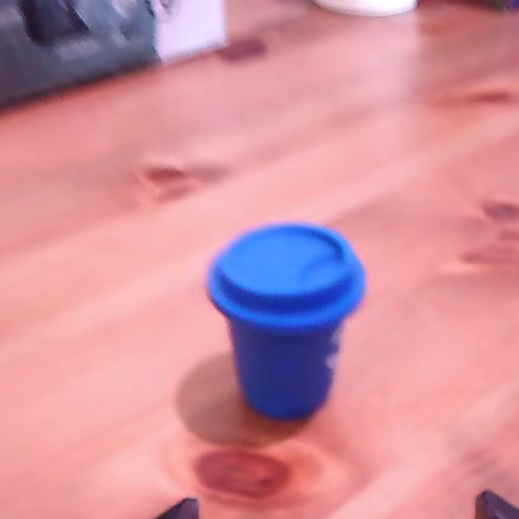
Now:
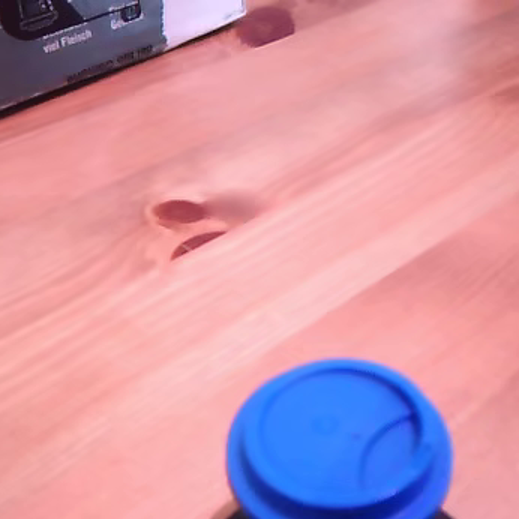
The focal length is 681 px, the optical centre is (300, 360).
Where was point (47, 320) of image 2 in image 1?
[55, 241]
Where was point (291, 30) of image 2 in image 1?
[265, 56]
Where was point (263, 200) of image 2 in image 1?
[232, 167]
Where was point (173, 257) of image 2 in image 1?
[156, 201]
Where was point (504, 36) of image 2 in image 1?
[440, 62]
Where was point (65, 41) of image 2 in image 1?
[75, 49]
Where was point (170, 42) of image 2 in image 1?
[163, 59]
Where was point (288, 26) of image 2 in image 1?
[263, 53]
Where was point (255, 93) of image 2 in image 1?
[231, 96]
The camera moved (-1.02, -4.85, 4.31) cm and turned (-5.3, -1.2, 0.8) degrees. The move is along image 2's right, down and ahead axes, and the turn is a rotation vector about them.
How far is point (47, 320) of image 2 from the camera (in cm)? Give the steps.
In image 1: (55, 241)
Lens distortion: small
With the camera's turn undone = (55, 241) rotated by (5.3, 1.2, -0.8) degrees = (64, 179)
Parallax in y = 179 - 320 = -141 px
Pixels from centre = 179 - 360 = -181 px
Depth = (focal length * move down - pixels from centre * move ahead) / parallax = (681 * (-4.85) - (-181) * 4.31) / (-141) = (-3302.85 - (-780.11)) / (-141) = -2522.74 / (-141) = 17.9 cm
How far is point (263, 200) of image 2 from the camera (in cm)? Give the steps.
In image 1: (232, 167)
Lens distortion: small
With the camera's turn undone = (232, 167) rotated by (5.3, 1.2, -0.8) degrees = (241, 98)
Parallax in y = 98 - 200 = -102 px
Pixels from centre = 98 - 360 = -262 px
Depth = (focal length * move down - pixels from centre * move ahead) / parallax = (681 * (-4.85) - (-262) * 4.31) / (-102) = (-3302.85 - (-1129.22)) / (-102) = -2173.63 / (-102) = 21.3 cm
